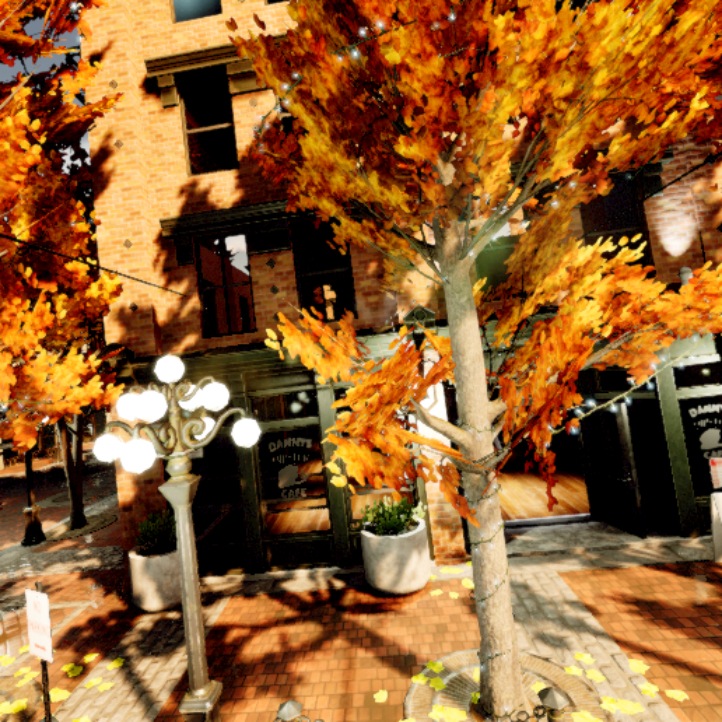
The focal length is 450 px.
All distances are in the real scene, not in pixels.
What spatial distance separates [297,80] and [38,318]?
3317 millimetres

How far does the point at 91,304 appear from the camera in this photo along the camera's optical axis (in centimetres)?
601

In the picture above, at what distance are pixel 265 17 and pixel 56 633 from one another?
10808 mm

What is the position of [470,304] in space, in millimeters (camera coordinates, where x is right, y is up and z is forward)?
(1006, 541, 4201)

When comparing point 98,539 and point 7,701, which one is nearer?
point 7,701

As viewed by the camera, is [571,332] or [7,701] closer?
[571,332]

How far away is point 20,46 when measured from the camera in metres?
6.09

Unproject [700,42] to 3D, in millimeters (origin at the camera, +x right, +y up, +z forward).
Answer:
(2378, 2250, 3164)

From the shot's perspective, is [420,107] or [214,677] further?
[214,677]

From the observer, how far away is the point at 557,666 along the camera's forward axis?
5.09 m

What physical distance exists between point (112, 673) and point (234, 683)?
1.65m

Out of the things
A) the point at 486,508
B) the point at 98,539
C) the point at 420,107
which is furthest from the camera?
the point at 98,539

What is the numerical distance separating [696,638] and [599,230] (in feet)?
29.7

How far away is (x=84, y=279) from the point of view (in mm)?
5824

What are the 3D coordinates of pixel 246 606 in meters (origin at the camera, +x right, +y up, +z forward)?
(-1.76, -3.70, 6.96)

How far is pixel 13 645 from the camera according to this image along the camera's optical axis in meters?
6.47

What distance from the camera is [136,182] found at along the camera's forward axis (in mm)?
7653

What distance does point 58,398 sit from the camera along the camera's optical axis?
4.96 metres

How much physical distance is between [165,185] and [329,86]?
5838mm

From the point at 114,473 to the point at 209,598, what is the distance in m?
14.9

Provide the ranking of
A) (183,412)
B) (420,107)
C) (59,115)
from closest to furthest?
(420,107), (59,115), (183,412)

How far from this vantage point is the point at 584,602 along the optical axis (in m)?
6.29

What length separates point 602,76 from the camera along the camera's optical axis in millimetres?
3090
